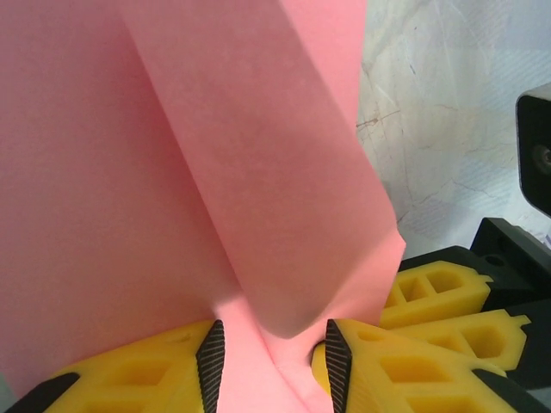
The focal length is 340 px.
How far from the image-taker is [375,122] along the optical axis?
0.109 m

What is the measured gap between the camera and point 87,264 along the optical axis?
0.207ft

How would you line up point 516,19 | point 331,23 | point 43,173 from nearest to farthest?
1. point 43,173
2. point 331,23
3. point 516,19

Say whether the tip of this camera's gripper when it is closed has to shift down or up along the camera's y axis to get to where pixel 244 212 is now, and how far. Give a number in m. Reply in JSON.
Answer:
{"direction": "up", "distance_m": 0.034}

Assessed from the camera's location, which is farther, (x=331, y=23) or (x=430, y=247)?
(x=430, y=247)

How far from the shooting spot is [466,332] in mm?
101

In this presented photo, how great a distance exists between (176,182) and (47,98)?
0.026m

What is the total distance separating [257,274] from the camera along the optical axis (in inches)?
3.61

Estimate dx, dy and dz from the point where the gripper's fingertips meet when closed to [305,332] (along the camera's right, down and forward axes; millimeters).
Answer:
(10, 4, 12)

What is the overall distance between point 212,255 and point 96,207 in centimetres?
3.0

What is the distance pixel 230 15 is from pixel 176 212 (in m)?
0.040

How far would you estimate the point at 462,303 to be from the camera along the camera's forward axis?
0.111 meters

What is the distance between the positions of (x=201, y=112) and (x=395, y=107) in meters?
0.074

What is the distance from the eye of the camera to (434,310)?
111mm

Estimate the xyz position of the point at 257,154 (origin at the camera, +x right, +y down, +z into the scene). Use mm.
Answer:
(-3, -12, 77)

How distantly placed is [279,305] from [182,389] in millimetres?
44

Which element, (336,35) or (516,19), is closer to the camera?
(336,35)

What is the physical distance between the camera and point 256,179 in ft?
0.259

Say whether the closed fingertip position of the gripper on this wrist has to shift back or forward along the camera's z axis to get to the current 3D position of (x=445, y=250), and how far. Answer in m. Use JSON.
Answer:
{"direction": "forward", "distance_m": 0.040}

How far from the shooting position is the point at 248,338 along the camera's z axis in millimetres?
103

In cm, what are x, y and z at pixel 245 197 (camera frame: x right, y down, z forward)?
(-0.6, -0.2, 7.9)

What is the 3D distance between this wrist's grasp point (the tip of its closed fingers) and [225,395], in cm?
3.0

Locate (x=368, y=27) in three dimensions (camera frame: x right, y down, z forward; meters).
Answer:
(0.027, -0.049, 0.091)

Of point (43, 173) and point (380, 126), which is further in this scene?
point (380, 126)

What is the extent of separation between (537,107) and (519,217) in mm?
259

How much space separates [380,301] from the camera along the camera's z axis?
0.108 metres

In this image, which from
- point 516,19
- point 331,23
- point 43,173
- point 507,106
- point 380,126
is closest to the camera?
point 43,173
